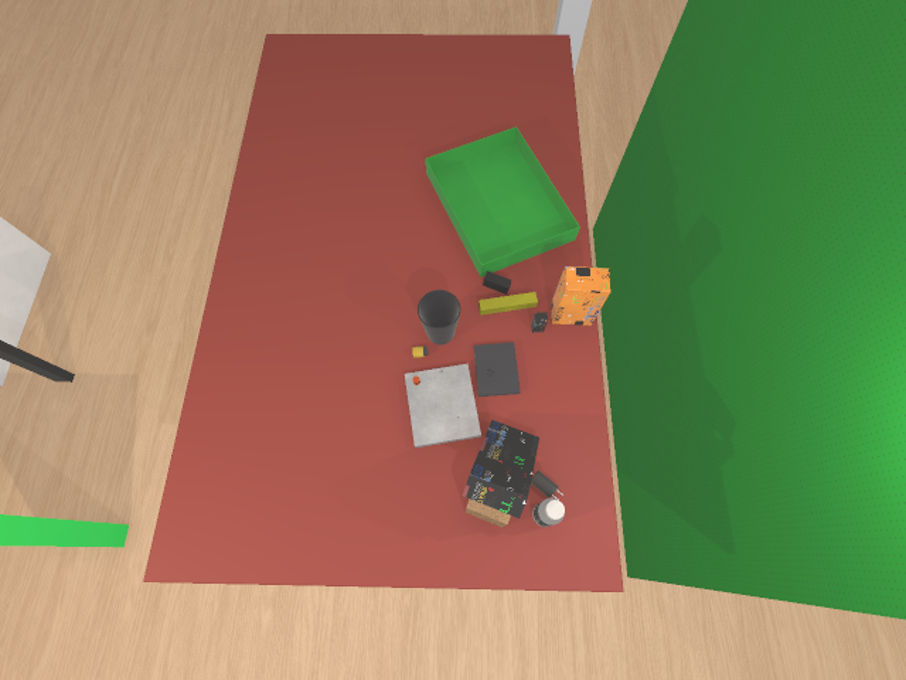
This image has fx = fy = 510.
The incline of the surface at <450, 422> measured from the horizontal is 0°.
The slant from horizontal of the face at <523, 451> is 49°.
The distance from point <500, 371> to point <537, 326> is 4.8 inches.
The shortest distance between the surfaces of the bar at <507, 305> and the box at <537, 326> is 1.6 inches.
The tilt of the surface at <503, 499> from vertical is 49°.
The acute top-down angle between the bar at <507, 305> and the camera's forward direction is 82°.
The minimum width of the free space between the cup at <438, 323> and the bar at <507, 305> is 2.4 inches.
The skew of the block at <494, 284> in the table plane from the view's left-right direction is 24°.
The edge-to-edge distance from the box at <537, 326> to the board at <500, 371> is 1.9 inches.
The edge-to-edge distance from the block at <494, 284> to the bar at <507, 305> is 0.6 inches.
